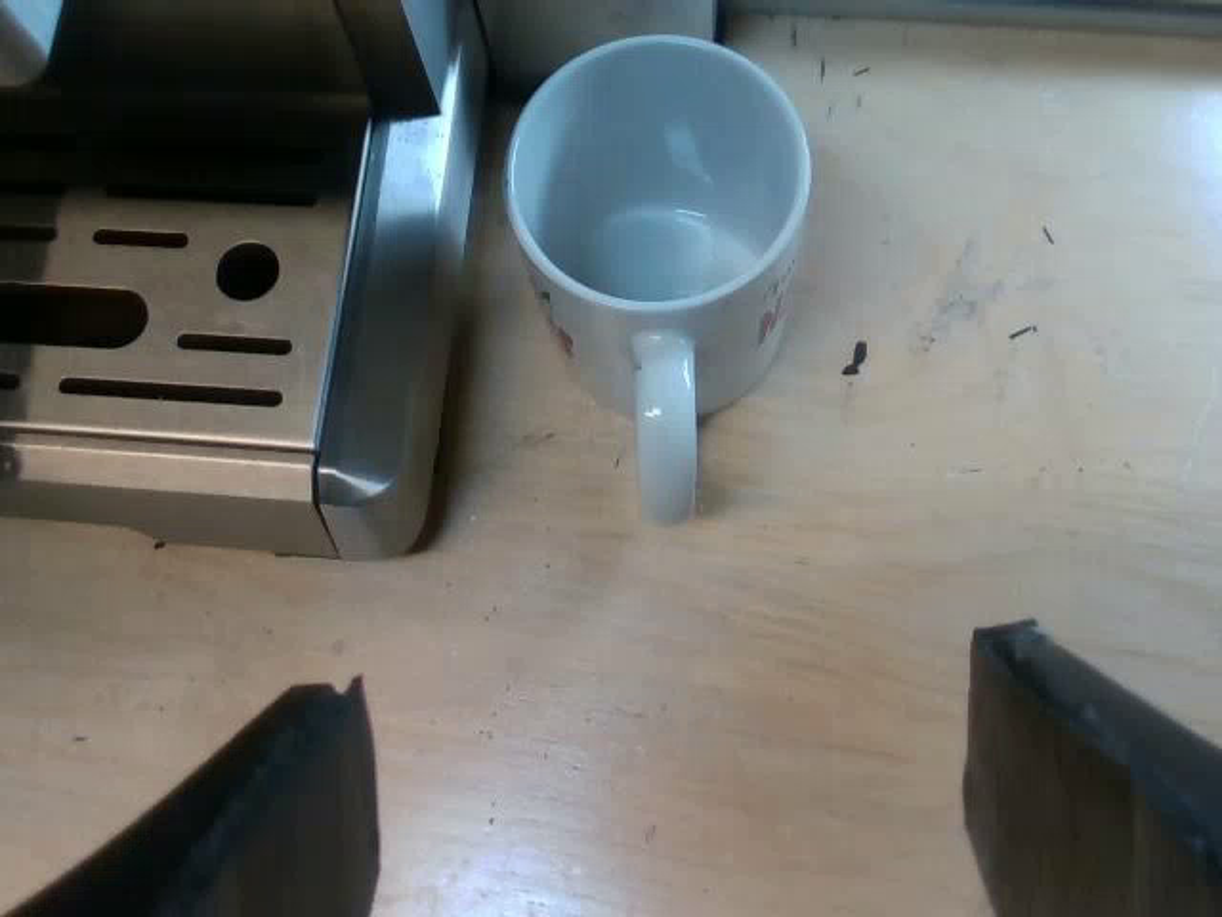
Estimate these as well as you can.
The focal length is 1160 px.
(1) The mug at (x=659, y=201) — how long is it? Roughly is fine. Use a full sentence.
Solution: Lengthwise, the mug at (x=659, y=201) comes in at around 12 cm.
